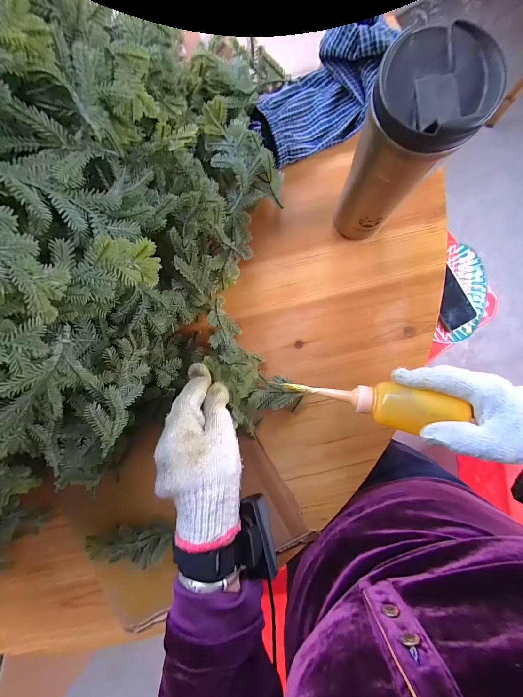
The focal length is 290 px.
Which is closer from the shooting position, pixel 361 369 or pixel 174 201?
pixel 174 201

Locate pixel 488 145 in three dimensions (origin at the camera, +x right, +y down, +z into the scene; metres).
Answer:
(0.944, -0.844, 1.196)

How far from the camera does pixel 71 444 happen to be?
0.29 meters

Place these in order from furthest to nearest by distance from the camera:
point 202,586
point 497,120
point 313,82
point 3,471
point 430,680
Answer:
point 497,120 > point 313,82 > point 3,471 > point 202,586 > point 430,680

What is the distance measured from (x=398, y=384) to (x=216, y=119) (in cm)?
35.1

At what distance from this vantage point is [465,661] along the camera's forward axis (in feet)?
0.56

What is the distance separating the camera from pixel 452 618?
7.63 inches

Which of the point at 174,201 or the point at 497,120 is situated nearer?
the point at 174,201

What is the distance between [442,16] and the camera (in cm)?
123.5

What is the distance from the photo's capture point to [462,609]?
0.20 metres

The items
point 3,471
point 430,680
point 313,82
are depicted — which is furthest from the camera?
point 313,82

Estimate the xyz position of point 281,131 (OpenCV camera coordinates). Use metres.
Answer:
(0.024, -0.272, 0.360)

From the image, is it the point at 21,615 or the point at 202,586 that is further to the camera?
the point at 21,615

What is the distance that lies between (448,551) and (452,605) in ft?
0.15

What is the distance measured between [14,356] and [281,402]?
26.1 centimetres

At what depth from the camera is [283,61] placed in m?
0.41

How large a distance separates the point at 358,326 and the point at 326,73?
13.36 inches

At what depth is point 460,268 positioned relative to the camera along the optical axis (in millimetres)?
677

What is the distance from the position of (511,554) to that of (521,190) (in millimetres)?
1530

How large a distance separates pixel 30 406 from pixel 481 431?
0.38m

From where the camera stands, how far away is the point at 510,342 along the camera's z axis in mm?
1151

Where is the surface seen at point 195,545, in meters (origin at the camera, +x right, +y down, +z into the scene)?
(-0.056, 0.166, 0.242)

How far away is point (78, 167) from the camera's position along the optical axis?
8.61 inches
